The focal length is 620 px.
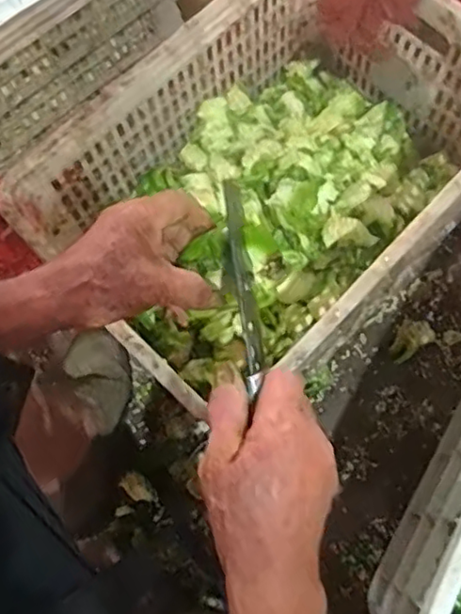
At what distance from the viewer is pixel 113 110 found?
26.65 inches

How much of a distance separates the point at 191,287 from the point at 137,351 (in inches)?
6.64

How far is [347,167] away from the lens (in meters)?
0.790

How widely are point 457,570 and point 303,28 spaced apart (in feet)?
2.228

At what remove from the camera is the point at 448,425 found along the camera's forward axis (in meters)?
0.794

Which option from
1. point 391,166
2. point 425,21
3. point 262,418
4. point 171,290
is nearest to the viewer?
point 262,418

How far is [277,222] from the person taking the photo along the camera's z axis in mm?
744

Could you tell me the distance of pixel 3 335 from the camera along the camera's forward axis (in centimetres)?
39.5

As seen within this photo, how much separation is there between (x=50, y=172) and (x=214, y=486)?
1.416ft

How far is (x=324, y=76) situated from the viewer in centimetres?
89.6

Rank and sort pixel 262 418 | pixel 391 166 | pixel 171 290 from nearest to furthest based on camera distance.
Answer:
pixel 262 418
pixel 171 290
pixel 391 166

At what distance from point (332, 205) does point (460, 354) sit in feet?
0.857

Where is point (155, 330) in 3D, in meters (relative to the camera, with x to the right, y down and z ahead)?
(-0.088, 0.027, 0.742)

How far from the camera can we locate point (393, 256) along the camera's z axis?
1.934ft

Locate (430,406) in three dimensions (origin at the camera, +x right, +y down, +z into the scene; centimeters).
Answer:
(26.2, 13.0, 81.7)

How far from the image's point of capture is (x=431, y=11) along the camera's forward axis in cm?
67.8

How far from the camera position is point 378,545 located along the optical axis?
0.793 meters

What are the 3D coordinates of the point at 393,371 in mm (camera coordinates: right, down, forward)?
(218, 86, 832)

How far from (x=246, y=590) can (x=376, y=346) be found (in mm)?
546

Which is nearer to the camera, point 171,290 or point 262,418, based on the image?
point 262,418

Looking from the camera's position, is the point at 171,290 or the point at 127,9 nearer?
the point at 171,290

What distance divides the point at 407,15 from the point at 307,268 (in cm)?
31.9

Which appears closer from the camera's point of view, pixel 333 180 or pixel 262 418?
pixel 262 418
